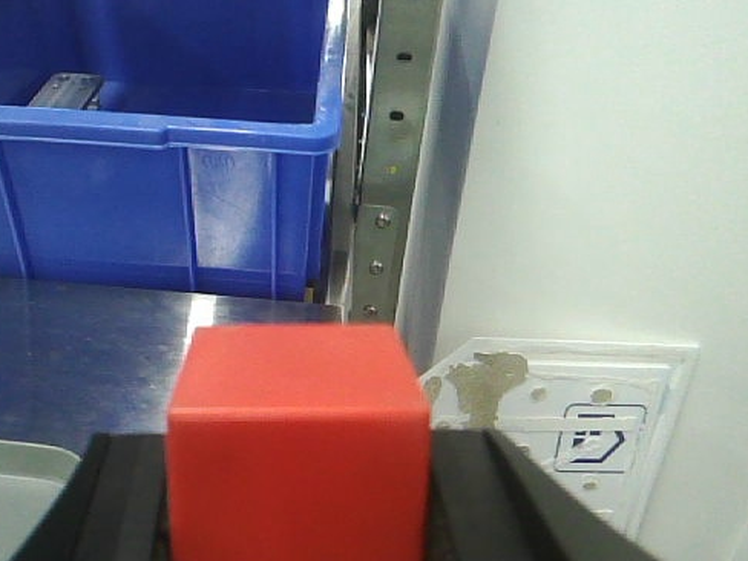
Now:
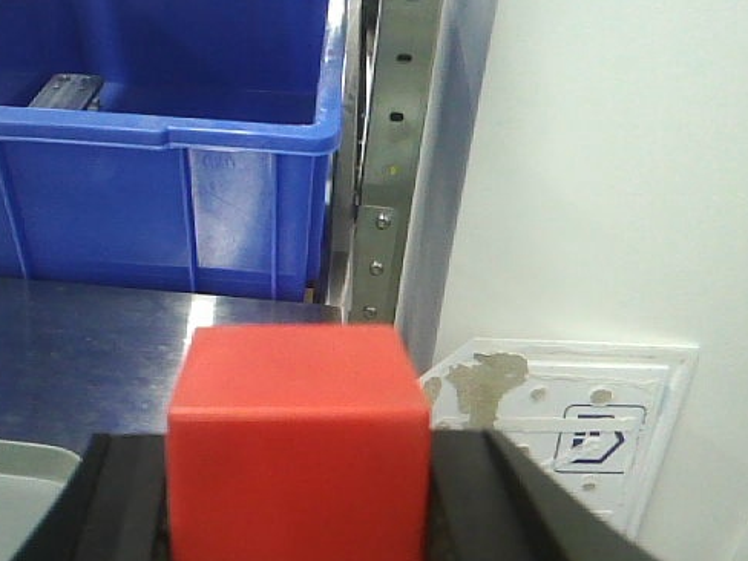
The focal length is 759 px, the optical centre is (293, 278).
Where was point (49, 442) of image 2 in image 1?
[49, 442]
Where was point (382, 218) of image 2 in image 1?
[382, 217]
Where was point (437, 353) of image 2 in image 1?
[437, 352]
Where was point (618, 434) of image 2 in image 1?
[618, 433]
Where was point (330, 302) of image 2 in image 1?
[330, 302]
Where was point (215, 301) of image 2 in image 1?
[215, 300]
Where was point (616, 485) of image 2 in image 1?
[617, 484]
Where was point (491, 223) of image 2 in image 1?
[491, 222]
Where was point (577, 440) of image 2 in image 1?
[577, 440]
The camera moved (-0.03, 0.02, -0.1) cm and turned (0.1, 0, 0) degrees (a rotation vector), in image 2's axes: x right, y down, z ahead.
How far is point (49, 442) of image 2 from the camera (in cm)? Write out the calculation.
In image 1: (49, 442)
Lens distortion: small
With the camera's turn undone = (49, 442) rotated by (-0.1, 0, 0) degrees = (49, 443)
Disparity in y = 443 - 442 = 1 px, too small to triangulate
Depth by eye: about 43.6 cm
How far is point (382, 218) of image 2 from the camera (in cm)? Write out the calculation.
In image 1: (382, 217)
Lens distortion: small
With the camera's turn undone = (382, 217) rotated by (-0.1, 0, 0) degrees = (382, 218)
Disparity in x = 382 - 382 = 0 px, too small to triangulate
Depth by eye: about 69.5 cm
